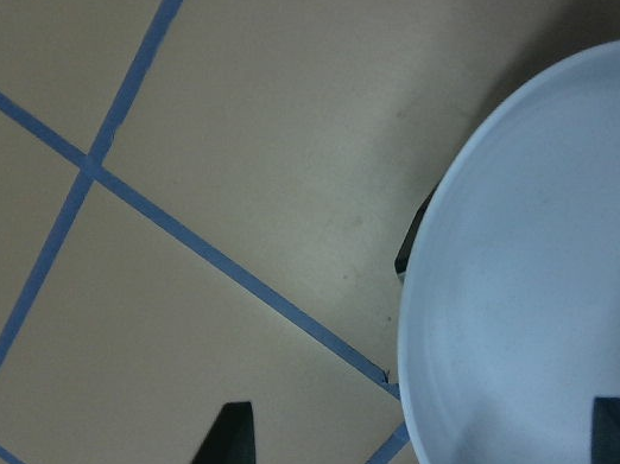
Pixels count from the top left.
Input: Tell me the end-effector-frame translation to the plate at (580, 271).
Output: Right by 79 mm, up by 22 mm, forward by 93 mm
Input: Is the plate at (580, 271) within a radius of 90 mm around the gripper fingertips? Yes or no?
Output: No
